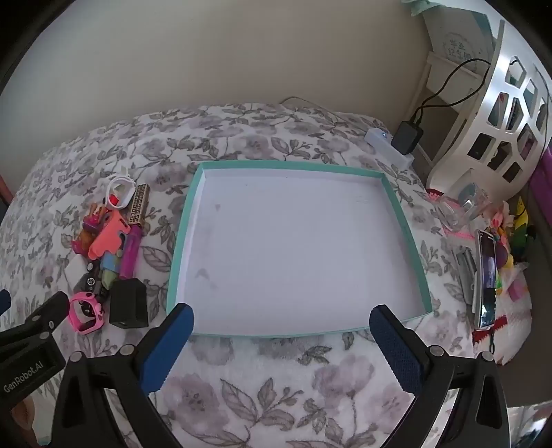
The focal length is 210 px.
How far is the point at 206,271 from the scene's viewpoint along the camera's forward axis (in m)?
0.234

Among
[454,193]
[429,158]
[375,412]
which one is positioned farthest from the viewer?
[429,158]

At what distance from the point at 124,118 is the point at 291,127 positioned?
518 mm

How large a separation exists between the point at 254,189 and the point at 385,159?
0.962 feet

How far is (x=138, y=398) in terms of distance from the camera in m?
0.039

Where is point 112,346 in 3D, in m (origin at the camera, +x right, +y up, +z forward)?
(-0.201, -0.125, 0.172)

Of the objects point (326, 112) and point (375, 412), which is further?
point (326, 112)

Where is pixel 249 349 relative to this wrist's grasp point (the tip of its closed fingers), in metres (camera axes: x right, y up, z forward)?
(-0.032, -0.073, 0.069)

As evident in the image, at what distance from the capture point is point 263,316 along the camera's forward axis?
21.6 cm

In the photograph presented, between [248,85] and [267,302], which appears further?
[248,85]

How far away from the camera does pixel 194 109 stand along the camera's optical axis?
0.436 metres

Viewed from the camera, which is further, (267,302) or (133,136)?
(133,136)

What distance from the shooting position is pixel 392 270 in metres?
0.256

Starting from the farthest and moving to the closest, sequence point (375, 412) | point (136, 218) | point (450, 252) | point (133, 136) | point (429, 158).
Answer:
1. point (429, 158)
2. point (133, 136)
3. point (450, 252)
4. point (136, 218)
5. point (375, 412)

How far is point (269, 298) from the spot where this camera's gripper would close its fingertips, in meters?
0.101

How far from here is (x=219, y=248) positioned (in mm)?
251

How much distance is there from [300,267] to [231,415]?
18.6 centimetres

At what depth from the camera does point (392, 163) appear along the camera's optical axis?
383 millimetres

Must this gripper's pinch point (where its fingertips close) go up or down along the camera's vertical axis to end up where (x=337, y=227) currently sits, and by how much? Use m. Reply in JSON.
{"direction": "up", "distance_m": 0.057}

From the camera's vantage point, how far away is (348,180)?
32.7cm

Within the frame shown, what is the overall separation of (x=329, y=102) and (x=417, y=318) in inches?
21.97

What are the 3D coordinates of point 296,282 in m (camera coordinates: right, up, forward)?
(0.019, -0.045, 0.238)

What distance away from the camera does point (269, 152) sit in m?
0.354

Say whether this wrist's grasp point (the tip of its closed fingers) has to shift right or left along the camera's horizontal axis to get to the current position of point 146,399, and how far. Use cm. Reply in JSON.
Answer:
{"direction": "left", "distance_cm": 4.1}

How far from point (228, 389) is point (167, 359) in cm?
14.1

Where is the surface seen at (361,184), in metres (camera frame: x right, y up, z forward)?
(0.137, 0.098, 0.330)

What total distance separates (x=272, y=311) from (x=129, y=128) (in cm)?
57.2
